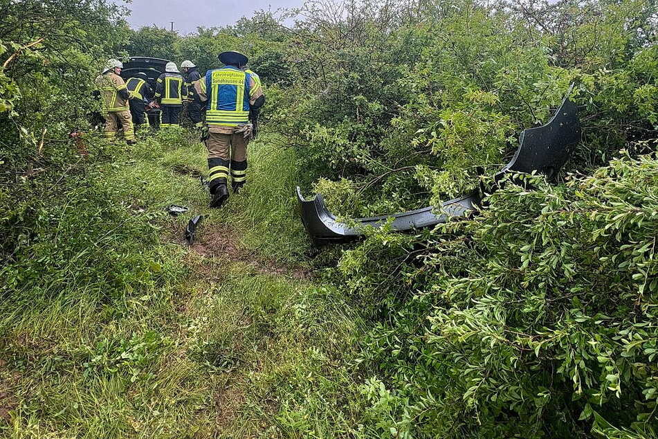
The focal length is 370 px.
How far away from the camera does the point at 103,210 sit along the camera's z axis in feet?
9.55

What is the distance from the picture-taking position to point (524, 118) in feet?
9.13

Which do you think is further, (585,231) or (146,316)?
(146,316)

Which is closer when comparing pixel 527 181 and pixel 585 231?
pixel 585 231

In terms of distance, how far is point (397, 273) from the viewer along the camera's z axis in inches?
96.7

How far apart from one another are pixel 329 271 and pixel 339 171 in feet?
4.90

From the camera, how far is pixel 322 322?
2432mm

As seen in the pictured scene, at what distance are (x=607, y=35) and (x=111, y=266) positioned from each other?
162 inches

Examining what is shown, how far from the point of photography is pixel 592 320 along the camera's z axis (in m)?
1.23

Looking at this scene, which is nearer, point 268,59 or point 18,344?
point 18,344

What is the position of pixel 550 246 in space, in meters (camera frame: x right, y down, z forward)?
(0.84, 0.10, 1.39)

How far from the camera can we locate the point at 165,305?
2.59 metres

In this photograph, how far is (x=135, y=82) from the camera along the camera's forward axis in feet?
27.5

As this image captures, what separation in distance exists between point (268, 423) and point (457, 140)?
199 cm

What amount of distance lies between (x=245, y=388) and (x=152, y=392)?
494 mm

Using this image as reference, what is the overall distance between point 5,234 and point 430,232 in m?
2.93

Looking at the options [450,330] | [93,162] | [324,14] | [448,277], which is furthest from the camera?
[324,14]

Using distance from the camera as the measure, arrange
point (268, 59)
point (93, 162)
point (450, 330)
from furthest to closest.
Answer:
point (268, 59) > point (93, 162) > point (450, 330)

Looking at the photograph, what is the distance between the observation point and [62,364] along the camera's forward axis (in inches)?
81.3

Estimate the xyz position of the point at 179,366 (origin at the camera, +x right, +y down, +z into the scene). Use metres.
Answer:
(-0.87, 0.86, 2.15)

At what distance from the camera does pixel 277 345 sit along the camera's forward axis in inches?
90.4

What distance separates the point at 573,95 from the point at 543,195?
60.5 inches

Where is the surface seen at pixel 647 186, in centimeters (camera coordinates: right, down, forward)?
(104, -11, 120)
